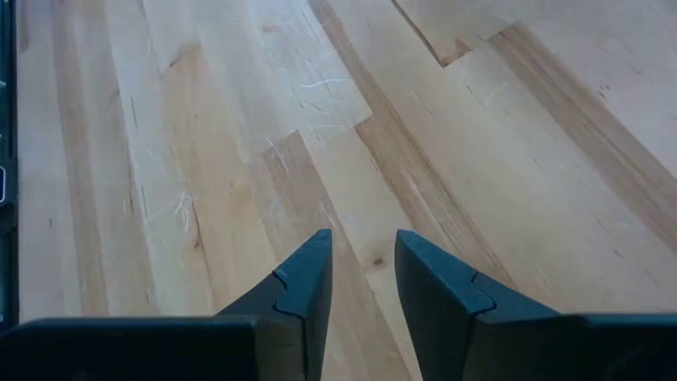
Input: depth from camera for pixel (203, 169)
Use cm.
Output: 23.4cm
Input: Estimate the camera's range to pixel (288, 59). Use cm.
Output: 23.0cm
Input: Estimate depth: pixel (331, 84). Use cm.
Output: 21.1cm
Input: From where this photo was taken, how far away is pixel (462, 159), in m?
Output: 0.168m
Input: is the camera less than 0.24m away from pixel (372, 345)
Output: yes
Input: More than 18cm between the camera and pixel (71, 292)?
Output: yes
